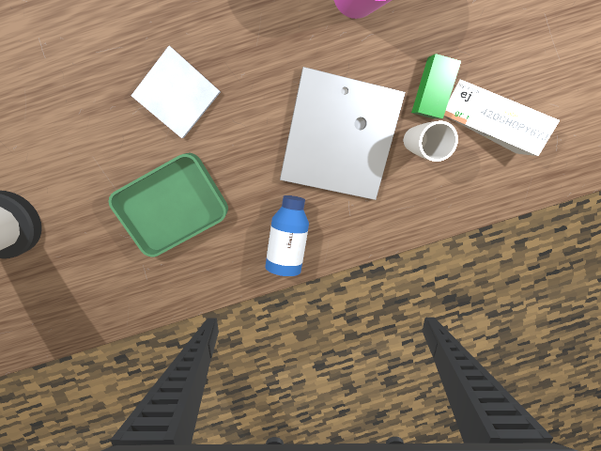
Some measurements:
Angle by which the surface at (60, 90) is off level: 0°
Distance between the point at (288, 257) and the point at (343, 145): 166 mm
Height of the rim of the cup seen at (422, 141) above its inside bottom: 69 mm
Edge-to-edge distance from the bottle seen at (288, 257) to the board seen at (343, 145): 17 mm
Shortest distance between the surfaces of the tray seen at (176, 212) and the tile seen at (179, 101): 19 mm
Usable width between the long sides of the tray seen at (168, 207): 93 mm
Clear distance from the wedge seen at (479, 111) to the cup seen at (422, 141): 30 mm
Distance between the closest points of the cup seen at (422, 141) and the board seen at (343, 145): 17 mm
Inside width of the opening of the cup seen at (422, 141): 41 mm
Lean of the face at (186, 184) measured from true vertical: 90°
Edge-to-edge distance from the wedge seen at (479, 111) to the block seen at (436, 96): 7 mm
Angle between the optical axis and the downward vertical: 16°
